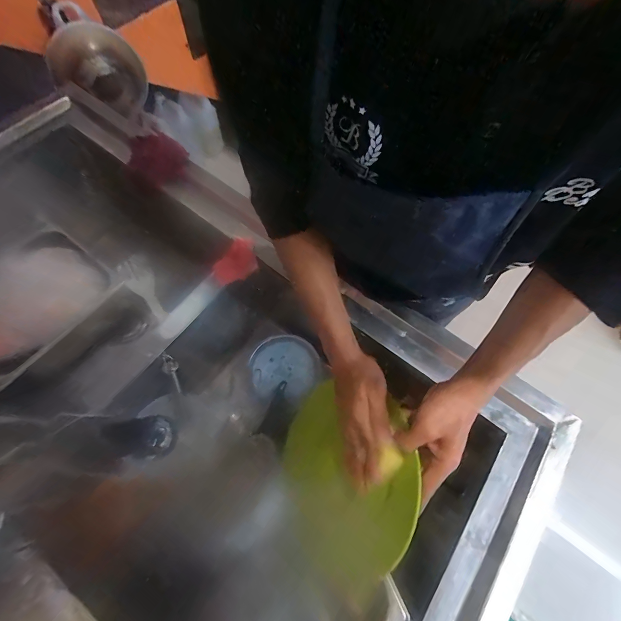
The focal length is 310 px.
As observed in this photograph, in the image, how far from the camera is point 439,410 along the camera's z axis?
329mm

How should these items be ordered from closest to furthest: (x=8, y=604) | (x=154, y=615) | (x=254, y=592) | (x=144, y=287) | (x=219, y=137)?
(x=8, y=604) < (x=154, y=615) < (x=254, y=592) < (x=144, y=287) < (x=219, y=137)

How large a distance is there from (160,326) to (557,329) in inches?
21.03

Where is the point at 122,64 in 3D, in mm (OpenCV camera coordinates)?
(-670, -878, 1088)

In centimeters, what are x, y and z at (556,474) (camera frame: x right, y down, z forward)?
(35.6, 23.8, 44.2)

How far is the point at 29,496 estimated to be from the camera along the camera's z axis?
1.356ft

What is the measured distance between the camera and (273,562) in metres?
0.492

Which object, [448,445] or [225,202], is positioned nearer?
[448,445]

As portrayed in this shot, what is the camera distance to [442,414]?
326 mm

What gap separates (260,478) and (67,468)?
0.309 metres

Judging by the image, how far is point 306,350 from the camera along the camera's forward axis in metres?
0.784

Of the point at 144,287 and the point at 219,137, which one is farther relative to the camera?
the point at 219,137

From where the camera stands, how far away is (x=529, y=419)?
0.477 meters

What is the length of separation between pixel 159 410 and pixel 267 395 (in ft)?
0.755

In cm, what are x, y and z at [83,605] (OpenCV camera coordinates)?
(-29.6, 38.4, 39.7)

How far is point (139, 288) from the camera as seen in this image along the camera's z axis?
826mm

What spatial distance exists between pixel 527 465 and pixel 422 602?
9.33 inches

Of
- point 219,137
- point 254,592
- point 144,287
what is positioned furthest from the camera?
point 219,137

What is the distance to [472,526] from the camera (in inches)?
16.53

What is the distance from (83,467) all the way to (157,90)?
1.619 meters

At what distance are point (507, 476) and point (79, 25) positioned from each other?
1586mm

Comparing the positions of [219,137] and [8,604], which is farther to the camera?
[219,137]

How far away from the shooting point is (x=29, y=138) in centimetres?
68.5
